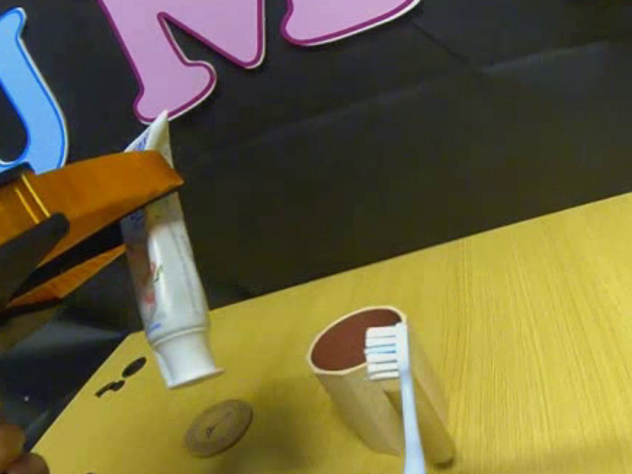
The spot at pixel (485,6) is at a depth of 40.1 cm.
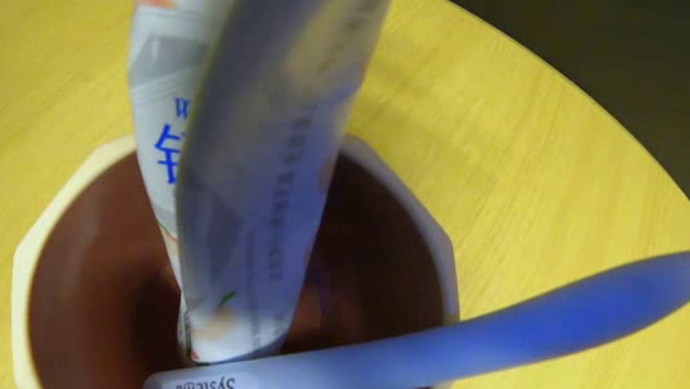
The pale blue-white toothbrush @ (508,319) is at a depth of 5.0 cm.
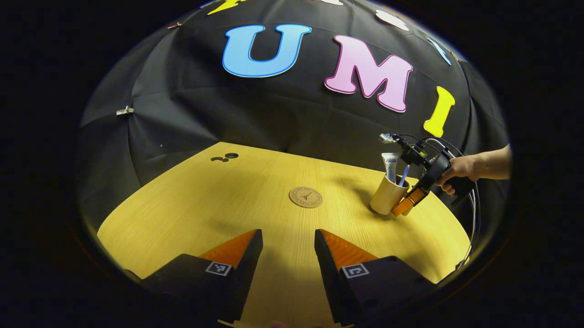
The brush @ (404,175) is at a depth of 29.2 cm.
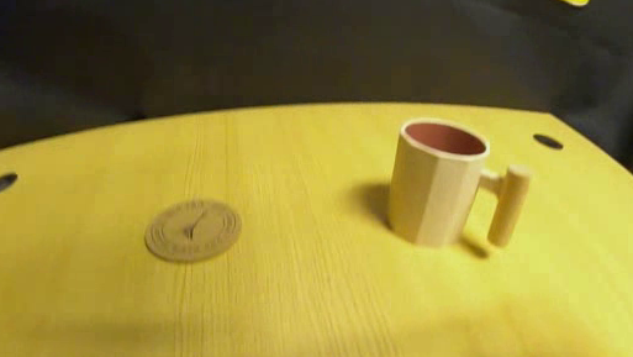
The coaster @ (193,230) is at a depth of 35.8 cm.
